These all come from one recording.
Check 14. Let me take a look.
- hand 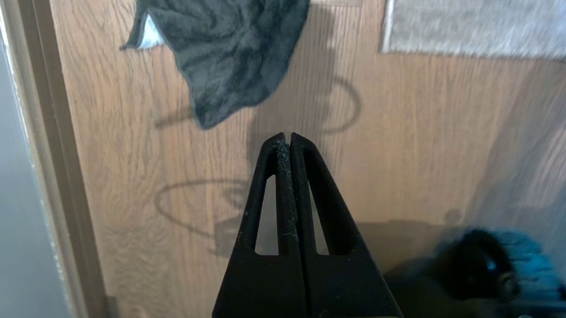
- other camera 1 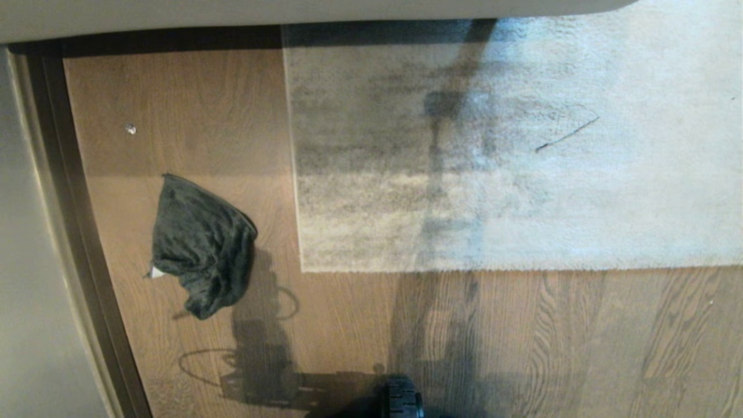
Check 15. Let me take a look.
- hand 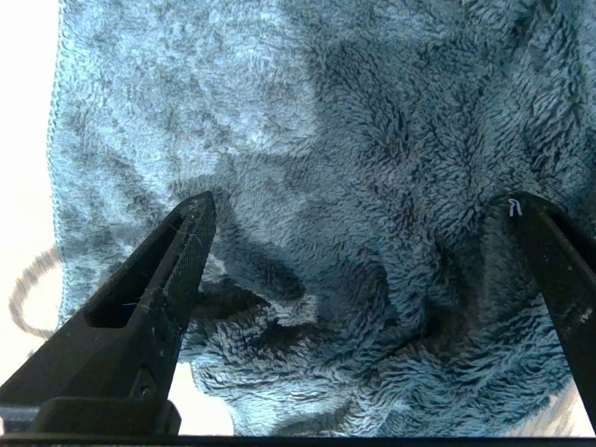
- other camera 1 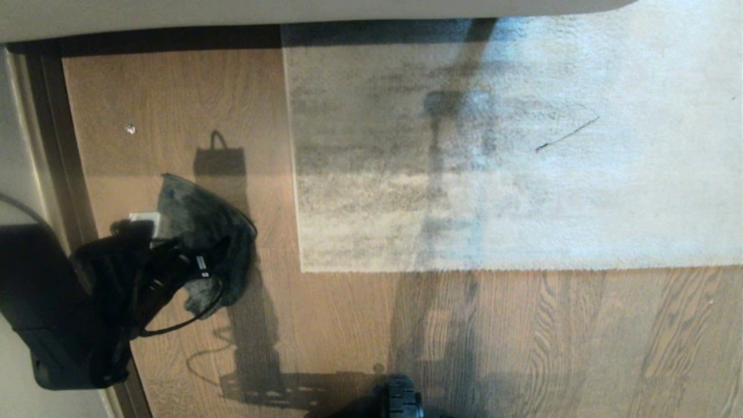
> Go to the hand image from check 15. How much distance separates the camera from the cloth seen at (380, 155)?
0.09 m
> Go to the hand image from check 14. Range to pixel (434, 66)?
0.47 m
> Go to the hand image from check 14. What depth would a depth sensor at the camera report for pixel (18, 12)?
0.36 m
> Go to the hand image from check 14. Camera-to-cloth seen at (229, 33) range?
0.43 m
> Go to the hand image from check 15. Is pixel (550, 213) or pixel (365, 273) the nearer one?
Pixel (550, 213)
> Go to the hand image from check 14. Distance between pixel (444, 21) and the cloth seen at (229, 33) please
0.26 m
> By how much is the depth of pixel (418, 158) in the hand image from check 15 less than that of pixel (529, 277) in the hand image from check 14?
0.36 m
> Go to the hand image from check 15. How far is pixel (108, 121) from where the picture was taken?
0.13 m
